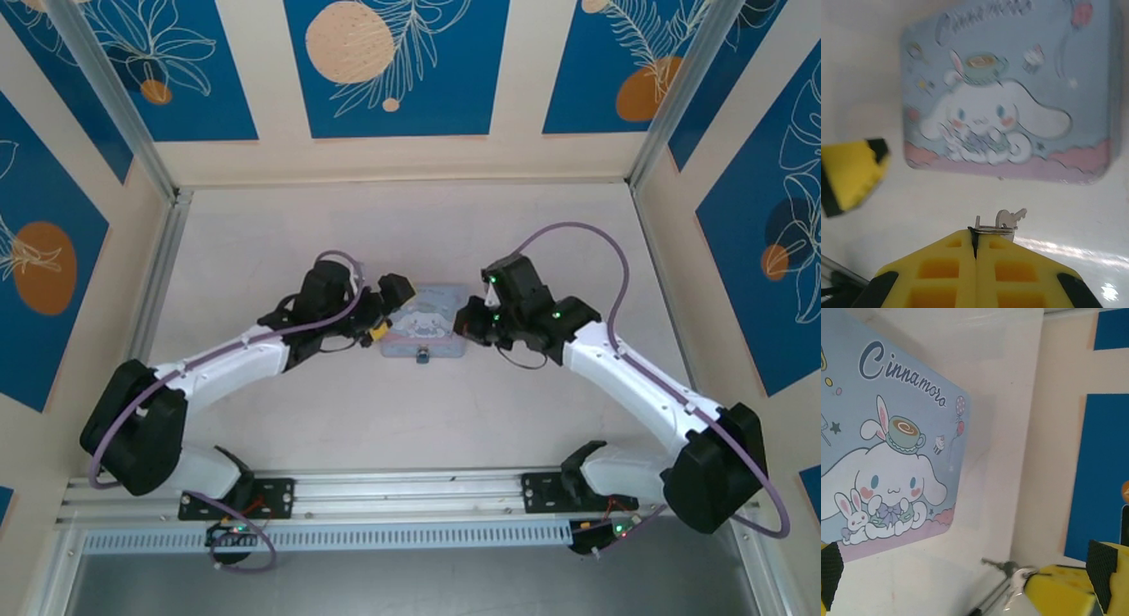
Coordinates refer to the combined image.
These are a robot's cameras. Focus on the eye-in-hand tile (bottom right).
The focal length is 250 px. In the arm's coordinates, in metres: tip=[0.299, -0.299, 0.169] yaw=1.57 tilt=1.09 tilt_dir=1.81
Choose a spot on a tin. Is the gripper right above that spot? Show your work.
Tin: pixel (913, 391)
Where the gripper would land: (833, 515)
Gap right in the image ≈ 0.065 m
Gap up in the image ≈ 0.062 m
Image right, in the arm's axes = (cos(yaw), sin(yaw)) = (cos(1.57), sin(1.57)) = (0.001, 1.000)
Image up, in the arm's axes = (-sin(yaw), cos(yaw)) = (-1.000, 0.001)
Move = gap right × image right + gap up × image up = 0.065 × (0.001, 1.000) + 0.062 × (-1.000, 0.001) = (-0.062, 0.065) m
Goal = tip + move = (0.299, -0.299) + (-0.062, 0.065) = (0.237, -0.234) m
Length of the move = √((-0.062)² + 0.065²) = 0.090 m
Lined up (within 0.02 m)? 0.090 ≥ 0.02, so no
